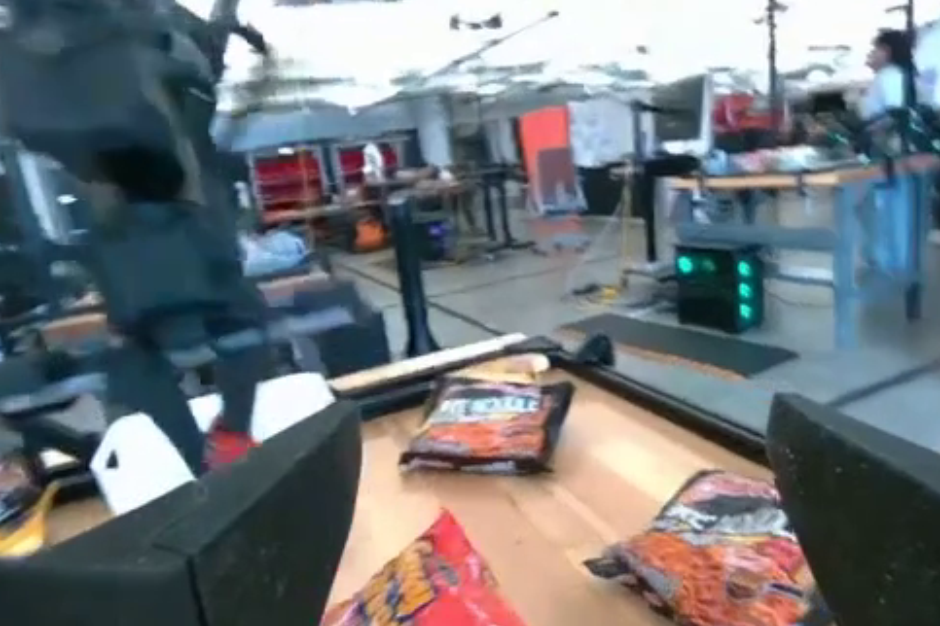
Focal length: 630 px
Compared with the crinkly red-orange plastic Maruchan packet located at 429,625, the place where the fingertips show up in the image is higher.
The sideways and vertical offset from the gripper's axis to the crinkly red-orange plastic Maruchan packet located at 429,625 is 4 cm left and 18 cm down.
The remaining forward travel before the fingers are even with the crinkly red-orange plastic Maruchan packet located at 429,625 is 13 cm.
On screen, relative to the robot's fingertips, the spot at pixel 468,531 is lower.
